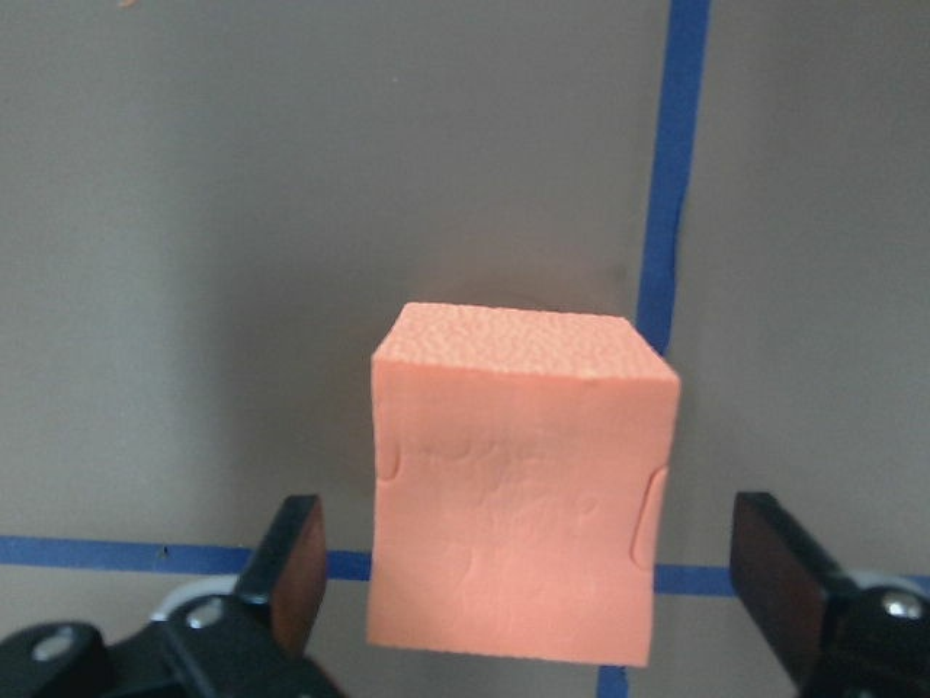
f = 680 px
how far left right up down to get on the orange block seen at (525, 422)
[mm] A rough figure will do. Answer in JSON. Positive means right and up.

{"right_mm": -2, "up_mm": 30}

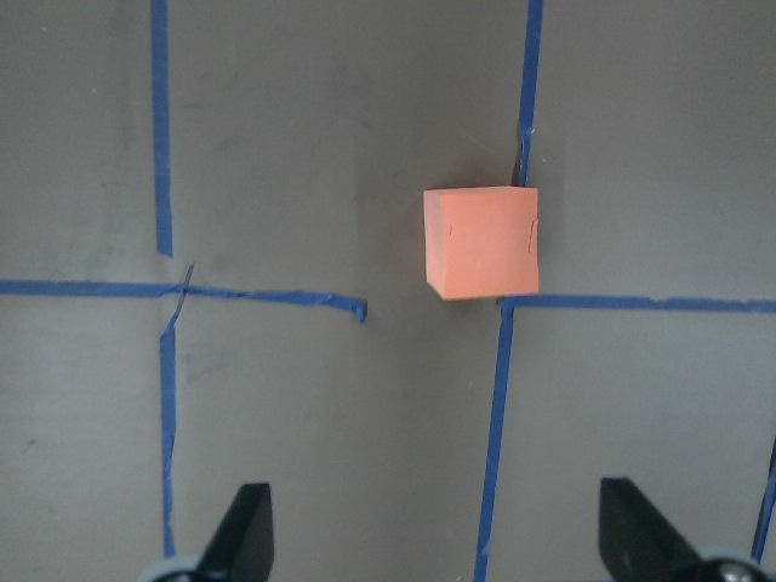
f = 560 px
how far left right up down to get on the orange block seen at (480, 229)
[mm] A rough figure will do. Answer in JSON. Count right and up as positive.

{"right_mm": 39, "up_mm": 77}

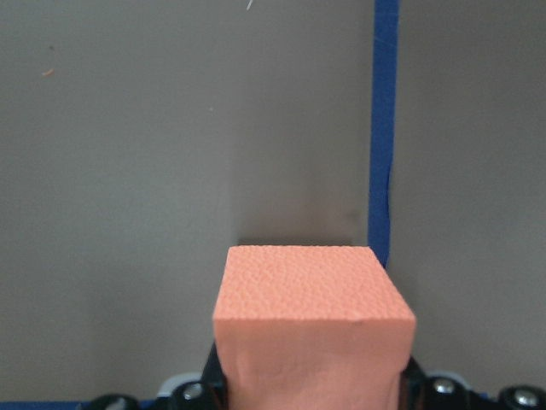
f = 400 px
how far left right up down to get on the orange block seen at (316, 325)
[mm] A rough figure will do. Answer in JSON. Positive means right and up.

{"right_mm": 0, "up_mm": 28}

